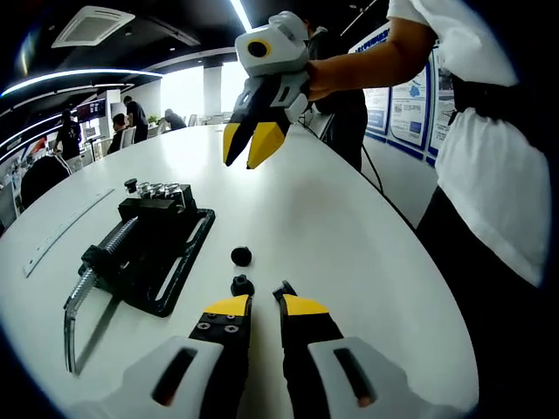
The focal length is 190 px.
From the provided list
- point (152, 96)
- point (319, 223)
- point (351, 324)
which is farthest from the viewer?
point (152, 96)

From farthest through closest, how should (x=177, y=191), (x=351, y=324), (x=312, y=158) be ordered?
(x=312, y=158) > (x=177, y=191) > (x=351, y=324)

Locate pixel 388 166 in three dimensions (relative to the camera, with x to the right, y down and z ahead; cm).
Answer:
(134.6, -53.4, 178.6)

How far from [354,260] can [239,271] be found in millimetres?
116

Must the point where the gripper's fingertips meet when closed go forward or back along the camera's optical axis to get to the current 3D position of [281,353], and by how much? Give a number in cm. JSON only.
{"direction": "back", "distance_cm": 1.9}

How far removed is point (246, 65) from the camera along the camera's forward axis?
0.17m

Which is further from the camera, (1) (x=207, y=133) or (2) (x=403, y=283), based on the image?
(1) (x=207, y=133)

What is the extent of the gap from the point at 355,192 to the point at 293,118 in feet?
0.68

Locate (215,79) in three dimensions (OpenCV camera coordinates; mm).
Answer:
(-1548, -3580, 3853)

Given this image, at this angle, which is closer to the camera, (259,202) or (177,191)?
(177,191)

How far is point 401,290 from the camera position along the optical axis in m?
0.13

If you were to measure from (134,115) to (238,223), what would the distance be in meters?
3.04

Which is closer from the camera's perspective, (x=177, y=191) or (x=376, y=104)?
(x=177, y=191)

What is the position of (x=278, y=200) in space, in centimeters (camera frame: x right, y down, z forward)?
(0.9, -1.8, 28.2)

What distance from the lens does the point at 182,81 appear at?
3778 mm

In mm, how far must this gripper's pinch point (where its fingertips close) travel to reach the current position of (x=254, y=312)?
27

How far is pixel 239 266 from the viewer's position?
167 mm

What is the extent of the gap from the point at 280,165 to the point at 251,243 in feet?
0.95

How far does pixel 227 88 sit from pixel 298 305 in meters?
5.28

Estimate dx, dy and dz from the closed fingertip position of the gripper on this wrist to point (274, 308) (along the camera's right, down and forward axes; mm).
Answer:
(-2, 17, 14)

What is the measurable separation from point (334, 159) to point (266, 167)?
23.0 cm

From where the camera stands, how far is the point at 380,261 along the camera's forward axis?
0.17m

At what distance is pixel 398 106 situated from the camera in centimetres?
140.0

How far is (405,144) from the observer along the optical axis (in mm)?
1417

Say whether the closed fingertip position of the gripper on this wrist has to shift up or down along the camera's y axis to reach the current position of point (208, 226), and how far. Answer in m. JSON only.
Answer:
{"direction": "up", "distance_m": 0.041}

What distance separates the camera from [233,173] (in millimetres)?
384

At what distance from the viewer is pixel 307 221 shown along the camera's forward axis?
0.23 meters
